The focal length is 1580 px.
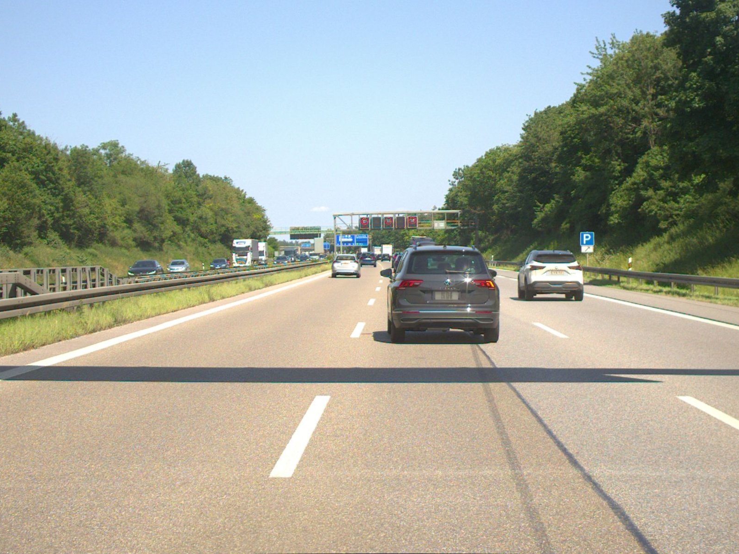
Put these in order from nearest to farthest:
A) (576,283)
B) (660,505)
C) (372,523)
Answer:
(372,523), (660,505), (576,283)

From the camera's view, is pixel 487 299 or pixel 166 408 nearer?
pixel 166 408

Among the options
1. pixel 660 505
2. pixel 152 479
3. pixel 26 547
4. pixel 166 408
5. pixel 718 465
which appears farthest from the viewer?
pixel 166 408

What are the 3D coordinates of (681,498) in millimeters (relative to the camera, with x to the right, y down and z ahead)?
(1953, 1379, 9905)

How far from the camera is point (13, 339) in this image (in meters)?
22.6

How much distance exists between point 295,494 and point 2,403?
6.53 metres

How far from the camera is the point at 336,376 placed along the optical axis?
19.2 m

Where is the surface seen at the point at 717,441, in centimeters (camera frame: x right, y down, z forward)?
(284, 133, 1289)

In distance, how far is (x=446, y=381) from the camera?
1868 centimetres

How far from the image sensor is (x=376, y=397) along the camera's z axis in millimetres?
16590

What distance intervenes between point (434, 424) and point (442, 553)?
231 inches

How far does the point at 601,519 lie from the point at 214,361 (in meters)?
13.0

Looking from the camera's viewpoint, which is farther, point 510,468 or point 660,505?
point 510,468

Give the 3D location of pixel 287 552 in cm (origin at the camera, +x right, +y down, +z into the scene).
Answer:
(-42, 140, 809)

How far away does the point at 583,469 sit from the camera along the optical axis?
11.3m

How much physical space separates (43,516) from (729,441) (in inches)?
243

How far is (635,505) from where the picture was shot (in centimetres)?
959

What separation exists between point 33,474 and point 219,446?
1.99 metres

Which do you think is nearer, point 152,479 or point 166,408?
point 152,479

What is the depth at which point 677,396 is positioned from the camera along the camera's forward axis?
16765 millimetres

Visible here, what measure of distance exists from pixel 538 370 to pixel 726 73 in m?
51.3

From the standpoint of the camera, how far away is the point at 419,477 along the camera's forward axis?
10.8m

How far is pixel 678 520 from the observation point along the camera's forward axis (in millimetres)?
9009
